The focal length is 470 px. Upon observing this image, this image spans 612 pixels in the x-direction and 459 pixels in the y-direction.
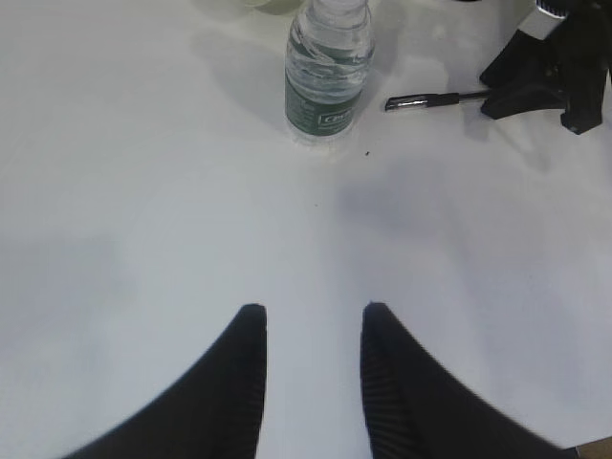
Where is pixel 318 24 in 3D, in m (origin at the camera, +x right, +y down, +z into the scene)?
(0.008, -0.112, 0.281)

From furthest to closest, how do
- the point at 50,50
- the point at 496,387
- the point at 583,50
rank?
the point at 50,50 > the point at 496,387 > the point at 583,50

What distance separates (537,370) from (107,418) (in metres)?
0.329

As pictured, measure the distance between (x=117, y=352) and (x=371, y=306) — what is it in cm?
19.8

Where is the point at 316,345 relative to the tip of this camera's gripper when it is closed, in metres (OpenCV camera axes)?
(0.006, 0.071, 0.248)

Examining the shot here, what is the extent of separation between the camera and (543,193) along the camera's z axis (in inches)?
16.24

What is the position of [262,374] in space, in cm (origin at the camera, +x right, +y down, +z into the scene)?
(-1.0, 3.7, 11.0)

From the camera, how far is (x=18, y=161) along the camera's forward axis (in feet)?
1.301

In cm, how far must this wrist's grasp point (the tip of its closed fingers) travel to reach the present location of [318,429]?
26.5

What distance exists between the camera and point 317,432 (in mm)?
351

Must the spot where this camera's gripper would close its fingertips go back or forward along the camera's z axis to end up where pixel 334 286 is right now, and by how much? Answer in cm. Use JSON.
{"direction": "forward", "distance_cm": 26.1}

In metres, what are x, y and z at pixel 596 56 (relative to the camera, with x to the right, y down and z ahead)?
(0.196, -0.106, 0.321)

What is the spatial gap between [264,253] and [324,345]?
3.43 inches

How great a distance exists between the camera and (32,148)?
15.74 inches

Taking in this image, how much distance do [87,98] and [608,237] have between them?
465mm

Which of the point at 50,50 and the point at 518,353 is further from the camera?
the point at 50,50

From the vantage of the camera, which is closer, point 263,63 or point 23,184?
point 23,184

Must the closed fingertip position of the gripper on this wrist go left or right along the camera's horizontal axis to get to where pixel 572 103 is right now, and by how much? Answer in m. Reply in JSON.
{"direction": "right", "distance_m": 0.184}

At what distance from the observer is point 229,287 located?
37.7cm

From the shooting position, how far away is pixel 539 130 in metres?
0.429

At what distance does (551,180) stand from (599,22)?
14.6 cm

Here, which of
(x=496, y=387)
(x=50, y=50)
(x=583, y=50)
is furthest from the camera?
(x=50, y=50)

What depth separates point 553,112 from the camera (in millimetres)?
434

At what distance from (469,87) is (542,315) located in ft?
0.688

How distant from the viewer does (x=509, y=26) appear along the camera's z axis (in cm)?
45.7

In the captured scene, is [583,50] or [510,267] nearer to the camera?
[583,50]

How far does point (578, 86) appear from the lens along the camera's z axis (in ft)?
1.080
